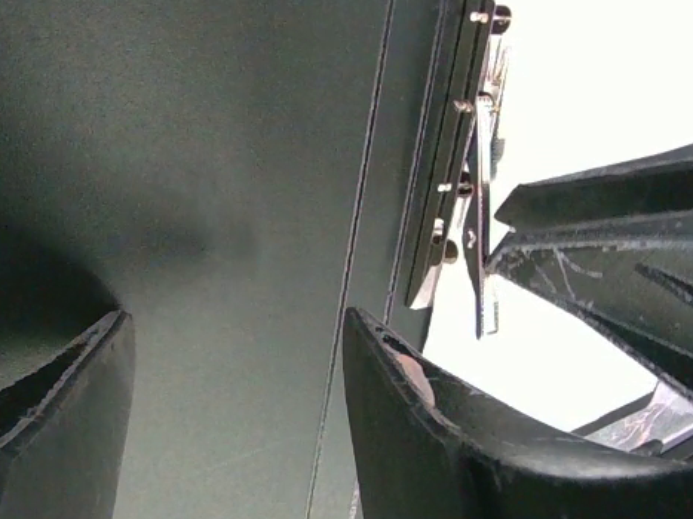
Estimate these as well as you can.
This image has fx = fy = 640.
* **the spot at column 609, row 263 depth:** 16.8 cm
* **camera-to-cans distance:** not found
